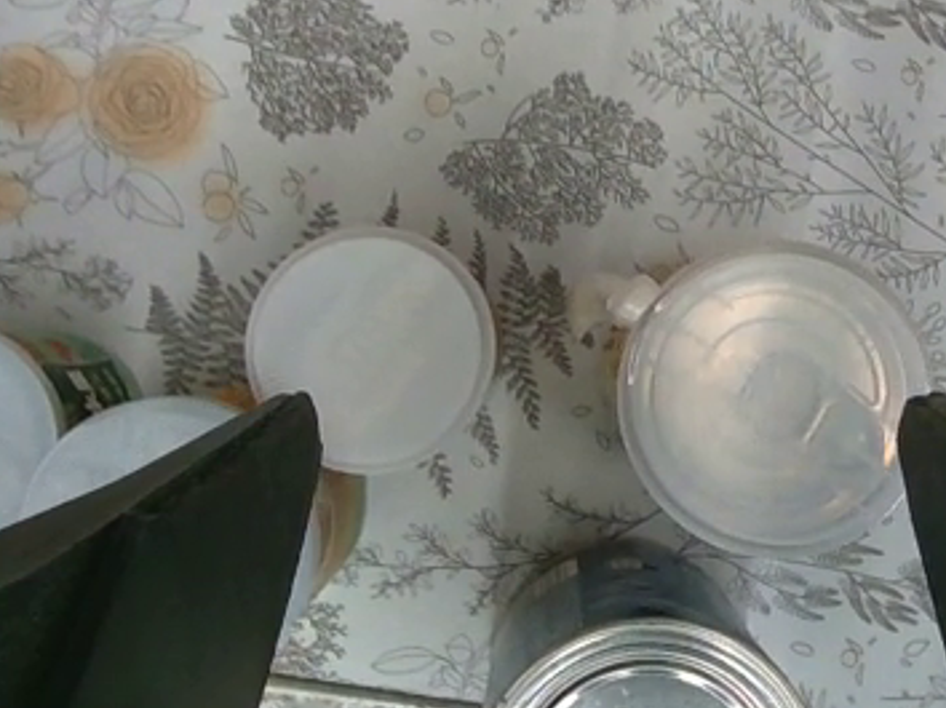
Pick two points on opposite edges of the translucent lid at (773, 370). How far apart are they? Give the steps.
Physical size ≈ 6.3 cm
Opposite edges: (773, 249), (773, 554)
Size in pixels = 554 − 249 = 305 px
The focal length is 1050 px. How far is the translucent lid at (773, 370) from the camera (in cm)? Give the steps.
Distance = focal length × physical size / size in pixels = 1050 × 6.3 / 305 = 21.7 cm
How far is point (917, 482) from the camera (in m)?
0.14
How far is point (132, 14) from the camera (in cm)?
35.1
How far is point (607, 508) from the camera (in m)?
0.35
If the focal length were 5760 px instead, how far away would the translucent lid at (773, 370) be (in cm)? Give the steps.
Distance = focal length × physical size / size in pixels = 5760 × 6.3 / 305 = 119.0 cm
